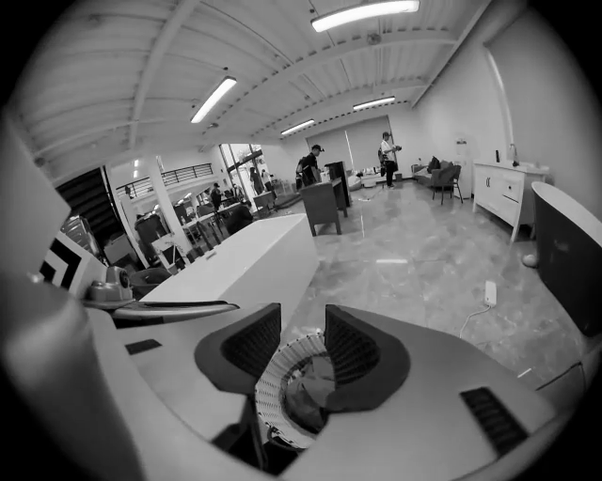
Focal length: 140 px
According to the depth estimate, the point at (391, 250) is 1.3 m from the camera.
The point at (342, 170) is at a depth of 2.8 m.
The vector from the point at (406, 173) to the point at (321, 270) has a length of 5.2 m.
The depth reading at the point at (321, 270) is 1.4 m.
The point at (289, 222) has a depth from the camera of 1.2 m.
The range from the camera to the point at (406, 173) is 4.2 m.
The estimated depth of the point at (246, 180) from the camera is 5.0 m.
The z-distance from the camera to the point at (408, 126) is 3.4 m.
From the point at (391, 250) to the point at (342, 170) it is 2.1 m.
